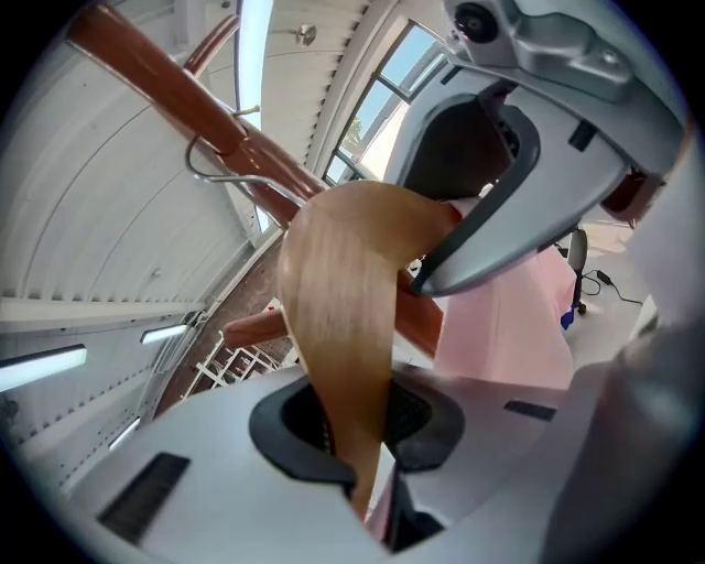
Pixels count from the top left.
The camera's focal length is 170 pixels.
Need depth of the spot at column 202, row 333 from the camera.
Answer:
2.87 meters
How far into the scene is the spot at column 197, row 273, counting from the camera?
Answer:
2.37 meters
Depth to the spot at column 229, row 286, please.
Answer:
3.25 meters
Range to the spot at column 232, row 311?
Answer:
3.24 meters
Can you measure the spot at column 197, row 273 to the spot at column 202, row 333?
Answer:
1.49 meters
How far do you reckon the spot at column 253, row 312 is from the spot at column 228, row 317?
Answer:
0.60 meters
